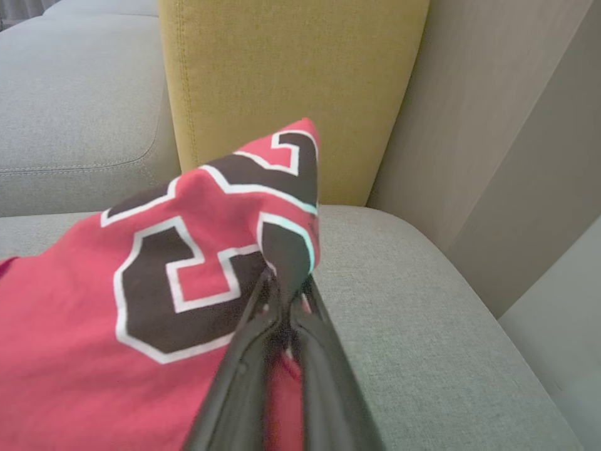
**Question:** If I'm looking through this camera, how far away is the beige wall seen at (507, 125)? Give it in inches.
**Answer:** The depth is 12.5 in.

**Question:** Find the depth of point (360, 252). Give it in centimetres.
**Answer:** Close to 31.3 cm.

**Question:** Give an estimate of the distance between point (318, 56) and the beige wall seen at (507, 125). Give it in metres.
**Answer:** 0.208 m or so.

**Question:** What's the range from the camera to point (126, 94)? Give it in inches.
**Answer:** I'd estimate 23.0 in.

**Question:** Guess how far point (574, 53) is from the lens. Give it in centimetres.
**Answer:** It's roughly 26.1 cm from the lens.

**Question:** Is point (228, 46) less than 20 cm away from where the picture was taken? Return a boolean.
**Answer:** false

